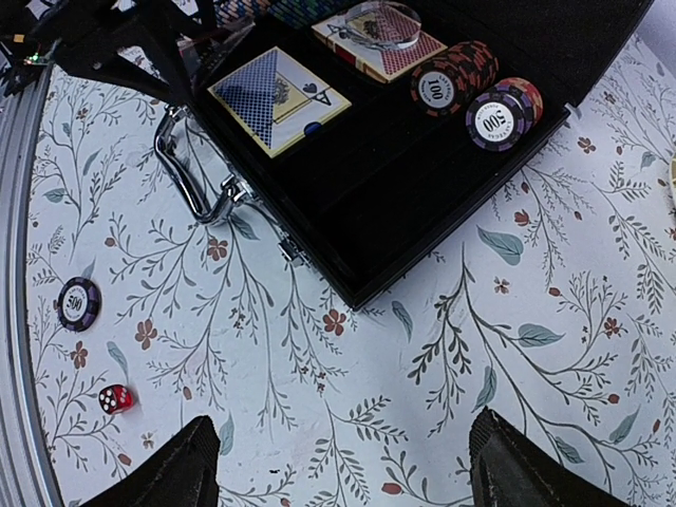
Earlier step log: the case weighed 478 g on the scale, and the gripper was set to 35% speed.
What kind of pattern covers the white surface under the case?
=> Leafy branches and small flowers
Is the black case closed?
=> No, the black case is open.
how far is the purple chip located at (79, 303) off the gripper centerline, left or right?
=> Left 18.5 cm
From the wrist camera view, how far is the red card deck located at (397, 64) from the fingertips?
=> 23.5 cm
How far ahead, along the approach direction, is the purple chip located at (79, 303) from the gripper fingers?
=> 11.1 cm
Please estimate the fingertips' distance from the handle located at (184, 184).
=> 19.8 cm
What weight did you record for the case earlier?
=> I recorded a weight of 478 g for the case.
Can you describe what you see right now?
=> I see an open black case holding card decks and poker chips on a floral-patterned surface, with a loose chip and a red die lying nearby.
